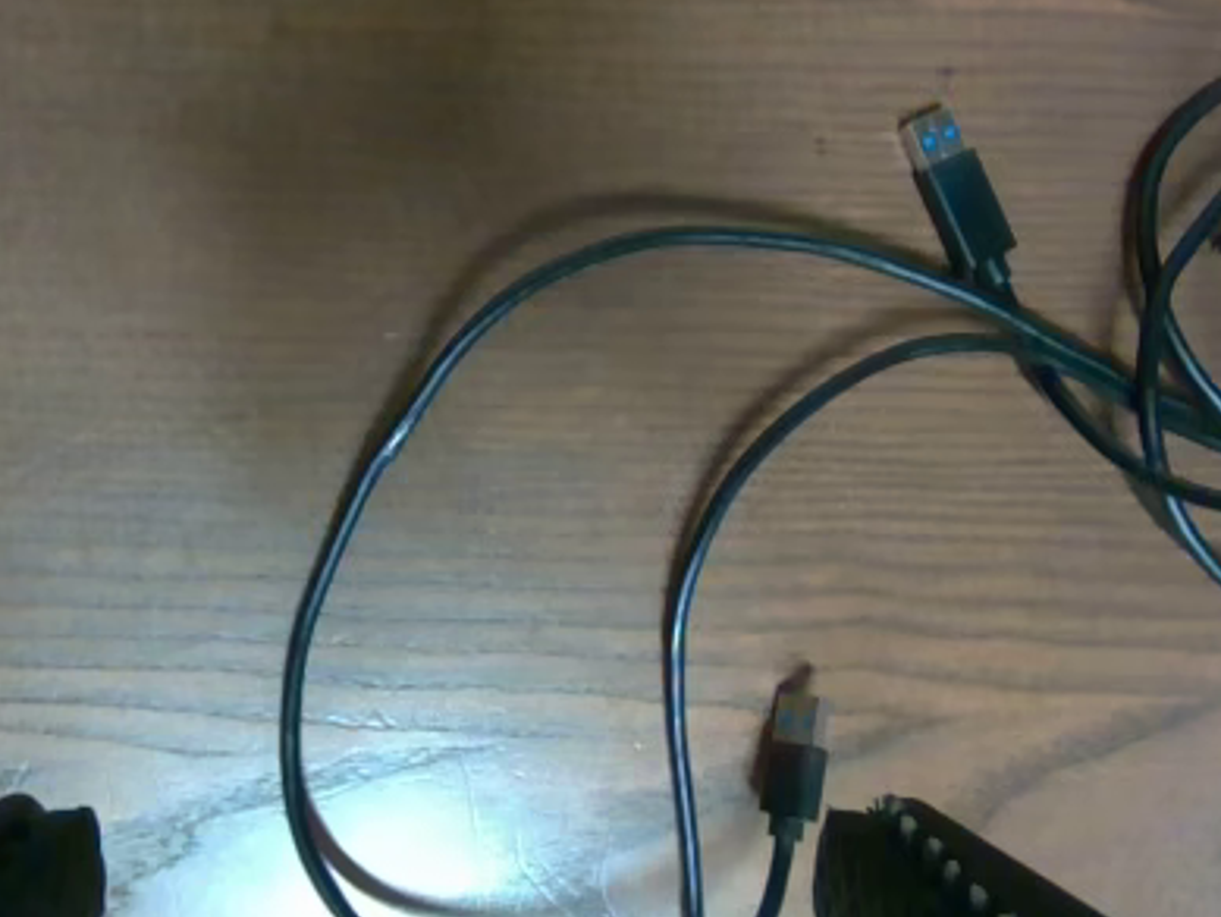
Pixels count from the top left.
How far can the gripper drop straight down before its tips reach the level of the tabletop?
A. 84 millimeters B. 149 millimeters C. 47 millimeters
B
